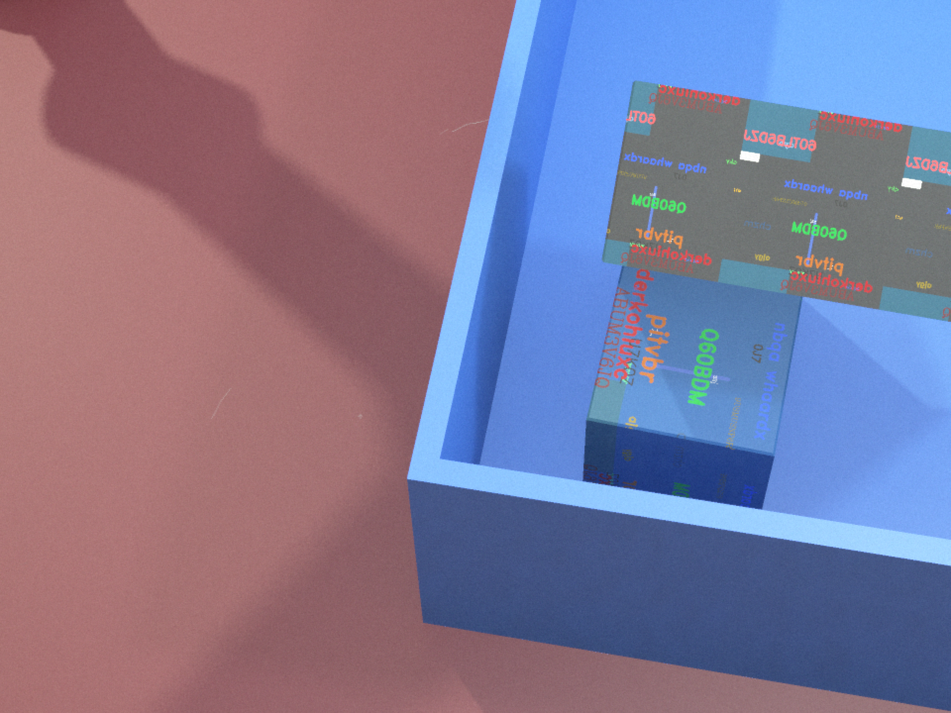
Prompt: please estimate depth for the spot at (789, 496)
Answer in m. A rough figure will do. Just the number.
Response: 0.77

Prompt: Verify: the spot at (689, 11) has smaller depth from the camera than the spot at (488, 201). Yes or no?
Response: No.

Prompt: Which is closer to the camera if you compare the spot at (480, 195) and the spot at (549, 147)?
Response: spot at (480, 195)

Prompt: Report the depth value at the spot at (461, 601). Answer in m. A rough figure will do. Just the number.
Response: 0.72

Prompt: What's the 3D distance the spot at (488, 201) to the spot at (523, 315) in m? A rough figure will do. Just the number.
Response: 0.12

